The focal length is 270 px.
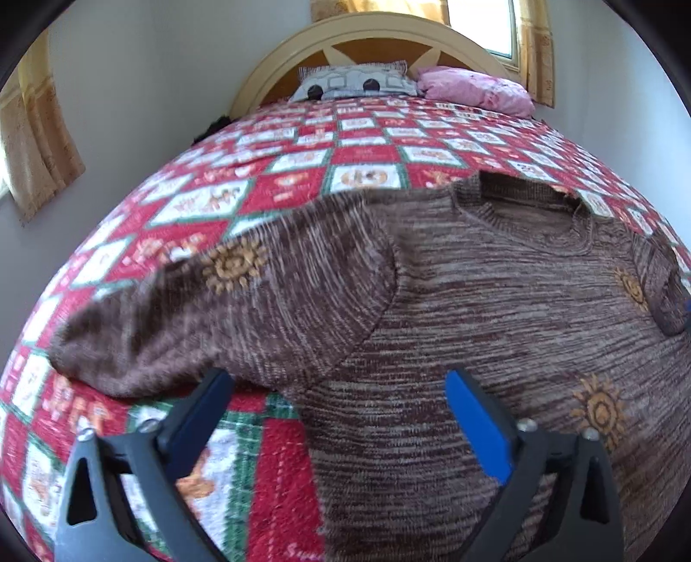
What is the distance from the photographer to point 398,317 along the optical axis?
0.147 meters

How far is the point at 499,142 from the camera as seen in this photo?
1.376ft

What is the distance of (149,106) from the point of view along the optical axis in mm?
1038

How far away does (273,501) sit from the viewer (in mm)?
90

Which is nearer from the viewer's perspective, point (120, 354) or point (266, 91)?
point (120, 354)

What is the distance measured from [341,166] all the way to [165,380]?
296 mm

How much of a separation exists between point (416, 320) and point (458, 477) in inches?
3.44

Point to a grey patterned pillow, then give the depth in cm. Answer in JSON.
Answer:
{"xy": [354, 84], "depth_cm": 94.7}

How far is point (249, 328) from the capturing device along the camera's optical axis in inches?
6.09

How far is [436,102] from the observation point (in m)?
0.805

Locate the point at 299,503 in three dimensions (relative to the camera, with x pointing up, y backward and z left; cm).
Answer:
(-9.2, -8.9, 1.7)

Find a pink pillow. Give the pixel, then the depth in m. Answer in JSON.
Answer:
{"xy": [475, 90], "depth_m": 0.803}

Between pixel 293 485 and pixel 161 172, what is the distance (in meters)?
0.707

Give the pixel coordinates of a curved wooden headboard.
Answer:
[367, 47]

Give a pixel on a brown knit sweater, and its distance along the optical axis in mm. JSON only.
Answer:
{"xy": [475, 302], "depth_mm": 147}

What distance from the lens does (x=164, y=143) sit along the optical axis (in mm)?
1289

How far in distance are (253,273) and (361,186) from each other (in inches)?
5.88

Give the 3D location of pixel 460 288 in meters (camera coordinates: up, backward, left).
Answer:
(0.004, -0.156, -0.079)

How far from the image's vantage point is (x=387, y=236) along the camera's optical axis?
186 mm

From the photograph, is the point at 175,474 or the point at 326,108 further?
the point at 326,108

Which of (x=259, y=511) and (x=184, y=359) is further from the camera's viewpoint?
(x=184, y=359)
